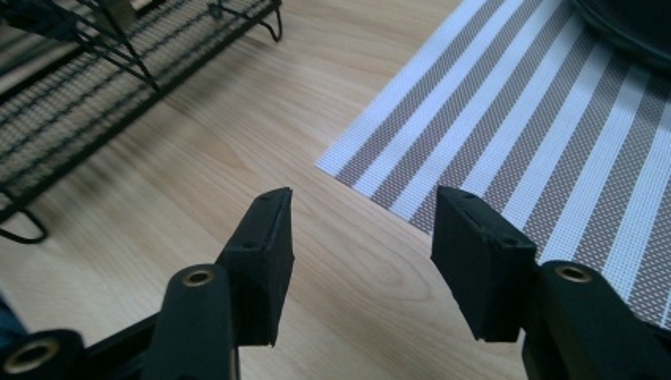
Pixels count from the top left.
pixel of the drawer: Can't see any drawer.
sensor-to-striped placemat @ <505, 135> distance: 7.4 inches.
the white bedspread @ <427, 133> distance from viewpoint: No white bedspread visible.
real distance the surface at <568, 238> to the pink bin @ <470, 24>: No pink bin in view.
